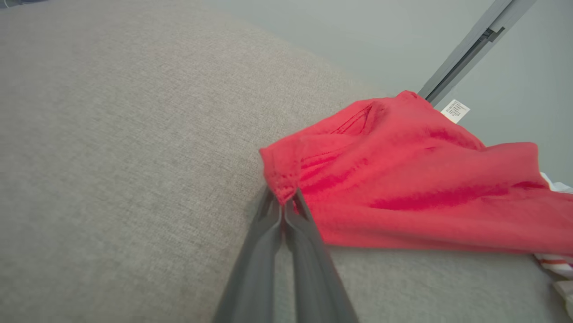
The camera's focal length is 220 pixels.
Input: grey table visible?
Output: Yes.
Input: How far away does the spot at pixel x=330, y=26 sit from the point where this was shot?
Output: 56 centimetres or so.
